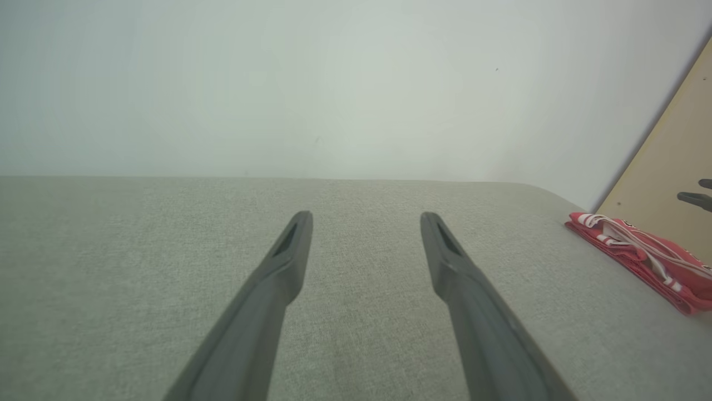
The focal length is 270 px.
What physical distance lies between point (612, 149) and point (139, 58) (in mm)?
1346

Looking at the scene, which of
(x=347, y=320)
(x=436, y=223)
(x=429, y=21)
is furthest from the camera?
(x=429, y=21)

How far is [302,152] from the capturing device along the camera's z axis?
516 mm

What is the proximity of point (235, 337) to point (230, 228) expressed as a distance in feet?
0.594

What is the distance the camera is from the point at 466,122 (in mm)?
633

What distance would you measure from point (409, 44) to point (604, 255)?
456mm

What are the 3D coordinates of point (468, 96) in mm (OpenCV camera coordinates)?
(249, -257, 597)

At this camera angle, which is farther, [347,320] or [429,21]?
[429,21]

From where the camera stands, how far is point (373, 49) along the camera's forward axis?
47.0cm

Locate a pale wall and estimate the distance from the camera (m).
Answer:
[334,83], 0.474 m

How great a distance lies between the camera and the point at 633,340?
0.708 ft

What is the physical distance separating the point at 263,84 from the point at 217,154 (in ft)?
0.465

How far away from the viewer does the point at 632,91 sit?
2.676ft

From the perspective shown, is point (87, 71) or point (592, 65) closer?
point (87, 71)

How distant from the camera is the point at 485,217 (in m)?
0.356

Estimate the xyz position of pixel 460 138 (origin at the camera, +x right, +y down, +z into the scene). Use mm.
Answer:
(250, -177, 648)

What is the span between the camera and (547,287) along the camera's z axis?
24.8 cm

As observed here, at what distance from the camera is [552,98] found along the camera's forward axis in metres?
0.696
